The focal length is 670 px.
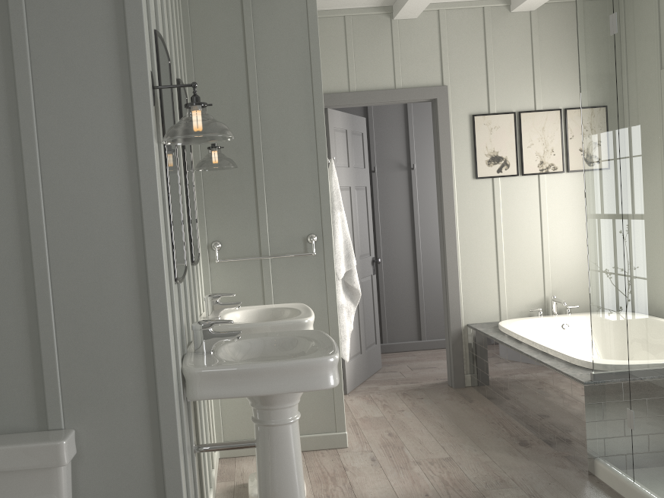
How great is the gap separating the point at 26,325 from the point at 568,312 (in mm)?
4077

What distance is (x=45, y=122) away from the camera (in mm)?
1927

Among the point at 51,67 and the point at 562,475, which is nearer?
the point at 51,67

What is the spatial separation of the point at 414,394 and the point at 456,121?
1995 millimetres

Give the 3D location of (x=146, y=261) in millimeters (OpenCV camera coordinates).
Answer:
(-558, 39, 1977)

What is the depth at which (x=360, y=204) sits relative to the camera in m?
5.41

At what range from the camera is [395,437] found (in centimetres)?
405

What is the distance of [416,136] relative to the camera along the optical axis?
20.5 feet

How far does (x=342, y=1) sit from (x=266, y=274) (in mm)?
2053

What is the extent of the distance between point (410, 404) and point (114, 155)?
3.28 metres

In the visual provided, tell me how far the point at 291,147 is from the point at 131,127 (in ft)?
6.14

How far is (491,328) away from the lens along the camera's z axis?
15.8 feet

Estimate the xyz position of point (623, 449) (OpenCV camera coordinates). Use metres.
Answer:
(1.31, 0.91, 3.17)

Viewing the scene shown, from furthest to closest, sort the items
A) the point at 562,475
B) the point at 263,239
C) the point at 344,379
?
the point at 344,379 → the point at 263,239 → the point at 562,475

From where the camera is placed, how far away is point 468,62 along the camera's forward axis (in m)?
4.94

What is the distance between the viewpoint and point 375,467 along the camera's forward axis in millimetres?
3605

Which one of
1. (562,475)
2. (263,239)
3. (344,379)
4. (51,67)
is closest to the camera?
(51,67)

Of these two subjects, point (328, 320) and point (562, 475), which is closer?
point (562, 475)

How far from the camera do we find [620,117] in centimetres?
299

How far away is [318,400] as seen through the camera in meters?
3.88

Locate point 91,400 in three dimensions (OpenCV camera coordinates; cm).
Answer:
(-73, 46, 199)

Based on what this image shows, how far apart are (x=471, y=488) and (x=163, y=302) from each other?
2.02 m
